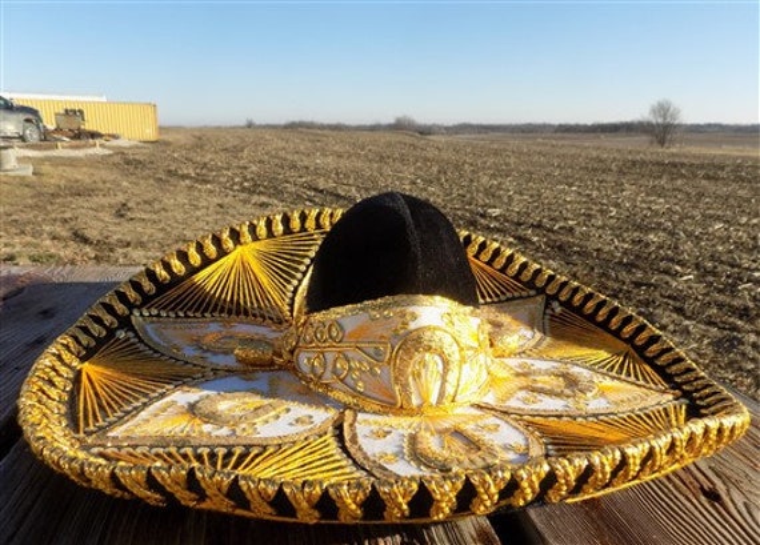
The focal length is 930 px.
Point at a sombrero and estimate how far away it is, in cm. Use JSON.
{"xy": [366, 380], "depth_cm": 81.0}
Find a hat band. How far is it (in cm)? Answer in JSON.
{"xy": [395, 355], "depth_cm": 80.4}
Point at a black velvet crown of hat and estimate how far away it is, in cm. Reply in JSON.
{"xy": [390, 255], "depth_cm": 82.5}
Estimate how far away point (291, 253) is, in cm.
105.6
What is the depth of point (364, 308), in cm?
82.1
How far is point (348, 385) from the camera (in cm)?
81.6
